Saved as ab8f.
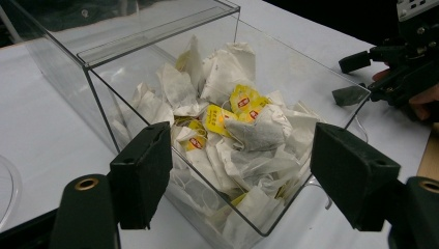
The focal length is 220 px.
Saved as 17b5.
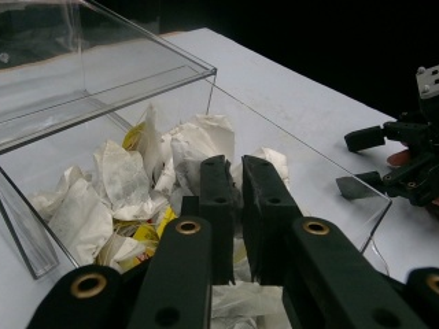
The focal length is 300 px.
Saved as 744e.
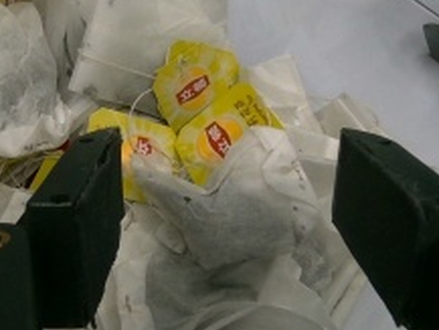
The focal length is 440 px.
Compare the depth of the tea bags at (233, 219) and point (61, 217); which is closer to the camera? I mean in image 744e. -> Point (61, 217).
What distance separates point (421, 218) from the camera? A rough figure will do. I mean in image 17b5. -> 307 mm.
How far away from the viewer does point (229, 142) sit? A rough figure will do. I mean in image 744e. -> 137 mm.
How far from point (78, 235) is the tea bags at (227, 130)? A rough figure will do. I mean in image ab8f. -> 142 mm.
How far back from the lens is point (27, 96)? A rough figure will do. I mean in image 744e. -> 127 mm.
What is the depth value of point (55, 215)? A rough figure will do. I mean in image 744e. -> 69 mm.
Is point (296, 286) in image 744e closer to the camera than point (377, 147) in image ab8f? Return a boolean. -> True
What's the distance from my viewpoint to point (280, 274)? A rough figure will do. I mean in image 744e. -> 116 mm.
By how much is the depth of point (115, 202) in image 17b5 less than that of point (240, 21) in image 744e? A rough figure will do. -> 66 mm.
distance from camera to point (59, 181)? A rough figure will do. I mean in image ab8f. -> 199 mm.
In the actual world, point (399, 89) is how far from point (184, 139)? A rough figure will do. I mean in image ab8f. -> 240 mm.
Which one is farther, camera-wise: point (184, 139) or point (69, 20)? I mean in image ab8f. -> Point (69, 20).
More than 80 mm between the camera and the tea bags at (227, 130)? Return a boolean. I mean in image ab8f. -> True
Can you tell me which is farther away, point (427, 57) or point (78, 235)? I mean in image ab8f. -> Point (427, 57).
